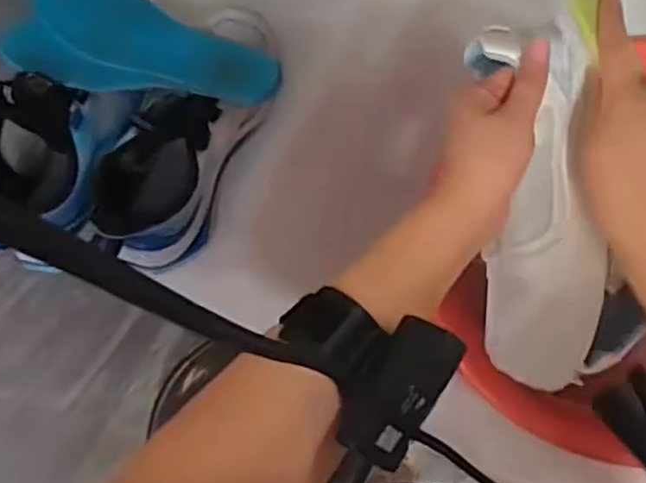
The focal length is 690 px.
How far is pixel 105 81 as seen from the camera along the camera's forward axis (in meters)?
0.590

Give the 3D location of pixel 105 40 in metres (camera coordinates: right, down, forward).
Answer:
(-0.169, -0.164, 0.589)

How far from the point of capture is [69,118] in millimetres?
551

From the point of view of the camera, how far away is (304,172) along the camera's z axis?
0.643 meters

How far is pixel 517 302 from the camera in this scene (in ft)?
1.461

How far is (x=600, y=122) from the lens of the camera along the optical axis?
389mm

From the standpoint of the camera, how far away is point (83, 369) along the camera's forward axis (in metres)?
1.286

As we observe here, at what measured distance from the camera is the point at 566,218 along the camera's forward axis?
1.414 ft

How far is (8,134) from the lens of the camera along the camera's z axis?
585 mm

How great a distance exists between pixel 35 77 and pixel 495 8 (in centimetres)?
40.4

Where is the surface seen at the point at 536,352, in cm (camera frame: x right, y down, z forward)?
(14.6, 7.5, 45.6)

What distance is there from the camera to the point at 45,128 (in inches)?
21.38

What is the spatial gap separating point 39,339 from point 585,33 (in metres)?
0.961

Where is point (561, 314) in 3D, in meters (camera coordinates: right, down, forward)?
(0.160, 0.049, 0.444)

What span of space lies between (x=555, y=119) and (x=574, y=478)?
0.303m
